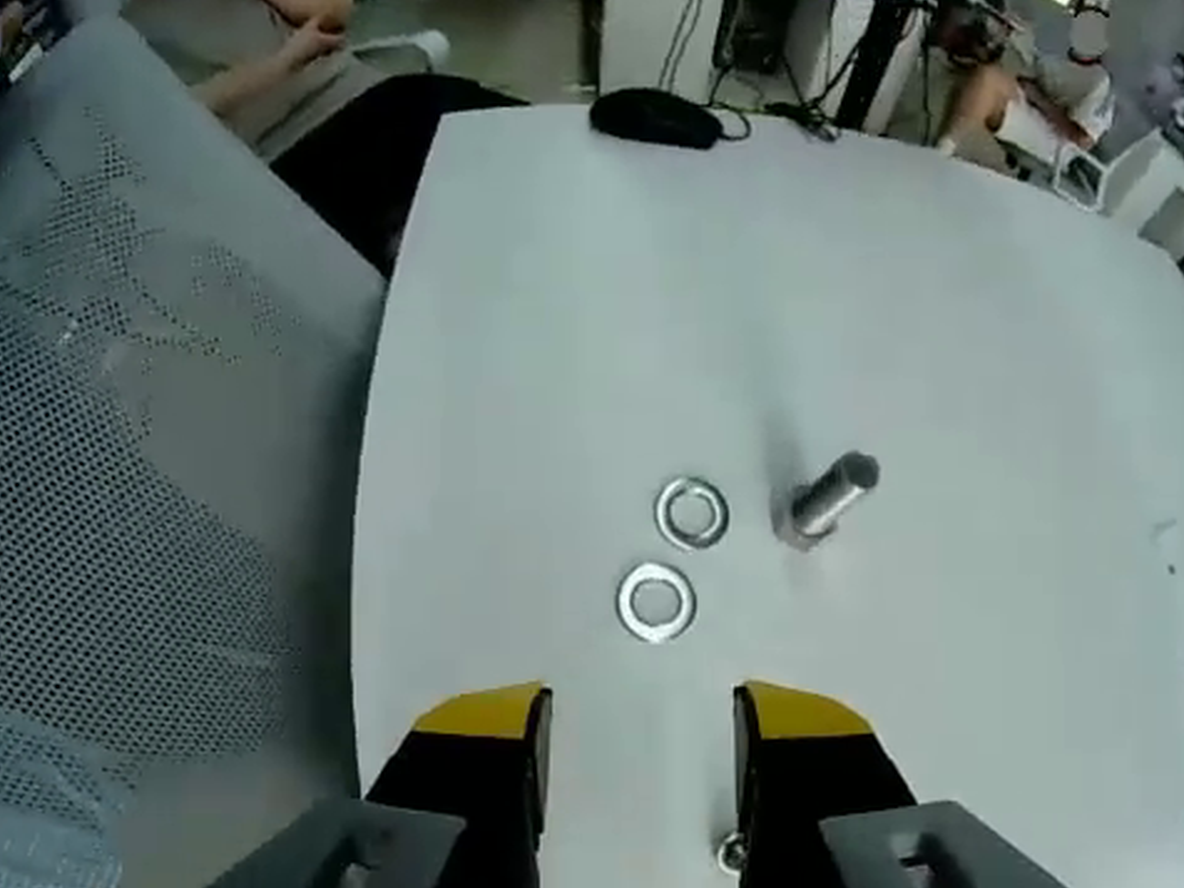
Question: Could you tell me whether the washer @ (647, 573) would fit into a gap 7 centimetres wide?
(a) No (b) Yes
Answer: (b)

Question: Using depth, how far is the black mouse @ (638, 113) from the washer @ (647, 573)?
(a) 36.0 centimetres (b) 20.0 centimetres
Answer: (a)

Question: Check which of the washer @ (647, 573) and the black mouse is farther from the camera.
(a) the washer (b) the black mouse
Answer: (b)

